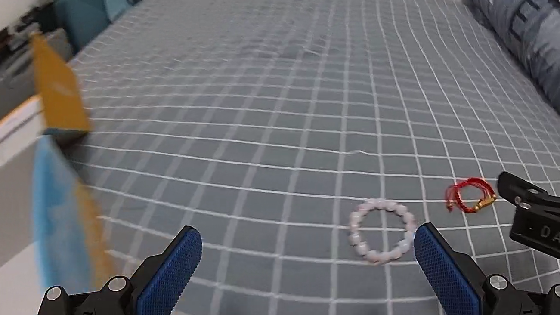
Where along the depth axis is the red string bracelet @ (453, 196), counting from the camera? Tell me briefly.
The red string bracelet @ (453, 196) sits about 27.4 centimeters away.
